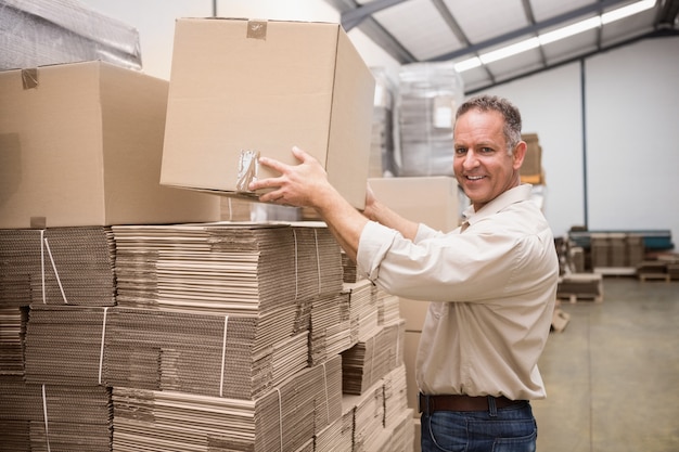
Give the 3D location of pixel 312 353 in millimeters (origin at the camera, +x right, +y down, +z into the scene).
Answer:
(-110, 529, 2463)

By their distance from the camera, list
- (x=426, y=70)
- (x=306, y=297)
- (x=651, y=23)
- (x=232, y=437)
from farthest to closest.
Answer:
(x=651, y=23) → (x=426, y=70) → (x=306, y=297) → (x=232, y=437)

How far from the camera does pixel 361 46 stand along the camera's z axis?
838 centimetres

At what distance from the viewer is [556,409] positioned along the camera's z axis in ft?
19.4

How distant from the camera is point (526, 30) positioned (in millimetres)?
11609

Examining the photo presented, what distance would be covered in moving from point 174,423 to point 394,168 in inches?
173

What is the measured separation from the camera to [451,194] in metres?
4.67

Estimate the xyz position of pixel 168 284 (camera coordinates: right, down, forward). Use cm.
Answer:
(-60, 21, 210)

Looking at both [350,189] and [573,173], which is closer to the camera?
[350,189]

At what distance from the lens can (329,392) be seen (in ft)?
8.59

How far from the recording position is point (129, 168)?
2.20 meters

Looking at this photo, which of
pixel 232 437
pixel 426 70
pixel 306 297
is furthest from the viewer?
pixel 426 70

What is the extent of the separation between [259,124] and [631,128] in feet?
53.9

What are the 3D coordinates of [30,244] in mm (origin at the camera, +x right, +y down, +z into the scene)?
(-1139, 68, 2199)

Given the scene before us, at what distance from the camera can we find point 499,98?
7.68ft

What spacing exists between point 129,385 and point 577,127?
53.4 ft

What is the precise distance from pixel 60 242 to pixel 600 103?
54.3ft

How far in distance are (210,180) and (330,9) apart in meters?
5.81

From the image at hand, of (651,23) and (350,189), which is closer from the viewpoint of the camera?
(350,189)

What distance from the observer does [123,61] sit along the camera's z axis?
269cm

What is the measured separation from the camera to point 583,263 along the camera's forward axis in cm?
1455

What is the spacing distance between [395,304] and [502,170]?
1.68 metres
